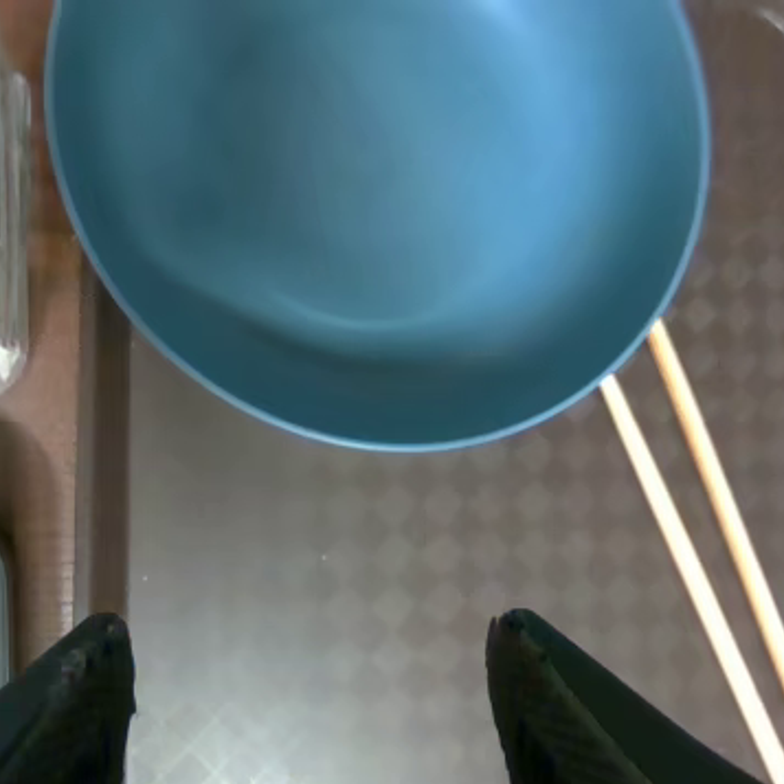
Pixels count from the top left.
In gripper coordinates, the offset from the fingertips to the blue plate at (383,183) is 26 mm right, 28 mm up and 193 mm forward.
